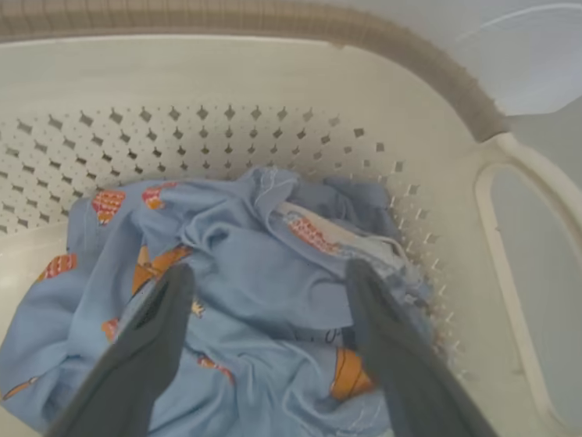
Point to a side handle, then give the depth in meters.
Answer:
[561,306], 0.277 meters

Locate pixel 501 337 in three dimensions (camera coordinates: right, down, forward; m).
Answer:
(0.076, 0.043, 0.143)

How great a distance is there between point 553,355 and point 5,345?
316 millimetres

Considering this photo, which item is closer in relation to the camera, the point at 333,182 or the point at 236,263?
the point at 236,263

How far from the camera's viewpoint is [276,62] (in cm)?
14.5

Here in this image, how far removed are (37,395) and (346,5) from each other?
0.195 m

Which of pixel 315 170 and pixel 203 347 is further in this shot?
pixel 315 170

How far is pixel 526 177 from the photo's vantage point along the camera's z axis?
0.127 metres

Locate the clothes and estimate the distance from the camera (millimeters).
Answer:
[249,245], 131 millimeters

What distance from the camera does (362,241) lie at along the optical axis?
152 mm

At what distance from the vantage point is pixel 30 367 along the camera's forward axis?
0.496 feet

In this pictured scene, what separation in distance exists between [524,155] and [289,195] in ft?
0.280

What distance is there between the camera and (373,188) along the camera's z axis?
0.187 meters

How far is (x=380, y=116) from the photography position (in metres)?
0.161

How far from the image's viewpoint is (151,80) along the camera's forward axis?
14.3 cm

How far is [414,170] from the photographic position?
0.549 feet

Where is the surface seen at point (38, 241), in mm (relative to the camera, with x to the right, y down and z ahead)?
(-142, 13, 213)

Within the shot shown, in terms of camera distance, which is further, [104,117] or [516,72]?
[516,72]

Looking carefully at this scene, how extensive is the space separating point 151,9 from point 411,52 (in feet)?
0.302
